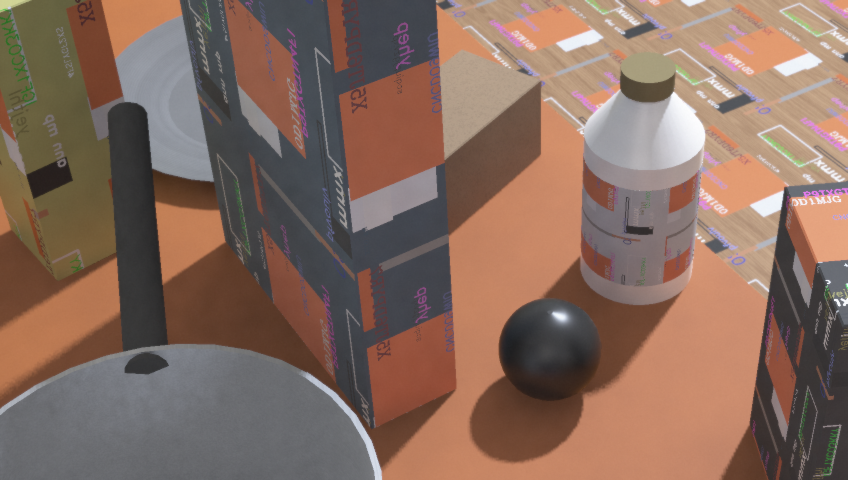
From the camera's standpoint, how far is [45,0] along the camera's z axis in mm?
784

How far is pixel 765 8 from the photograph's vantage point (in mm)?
2575

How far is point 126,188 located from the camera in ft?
2.434

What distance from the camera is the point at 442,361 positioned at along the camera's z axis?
78.3 centimetres

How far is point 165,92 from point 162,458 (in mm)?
384

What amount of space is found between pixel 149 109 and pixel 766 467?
50.8 cm

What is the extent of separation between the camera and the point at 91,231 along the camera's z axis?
887 mm

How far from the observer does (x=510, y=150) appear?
926 millimetres

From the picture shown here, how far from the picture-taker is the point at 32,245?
0.902m

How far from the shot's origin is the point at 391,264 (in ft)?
2.356

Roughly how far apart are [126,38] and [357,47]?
0.519 meters

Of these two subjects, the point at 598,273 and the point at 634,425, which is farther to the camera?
the point at 598,273

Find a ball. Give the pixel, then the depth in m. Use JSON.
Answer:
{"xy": [549, 349], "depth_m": 0.756}

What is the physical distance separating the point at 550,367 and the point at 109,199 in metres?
0.306

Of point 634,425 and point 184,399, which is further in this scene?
point 634,425

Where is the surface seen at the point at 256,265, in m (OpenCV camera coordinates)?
(-0.102, 0.016, 0.866)

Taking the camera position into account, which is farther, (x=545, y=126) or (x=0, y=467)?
(x=545, y=126)

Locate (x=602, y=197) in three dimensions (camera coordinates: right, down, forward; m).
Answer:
(0.102, -0.024, 0.808)
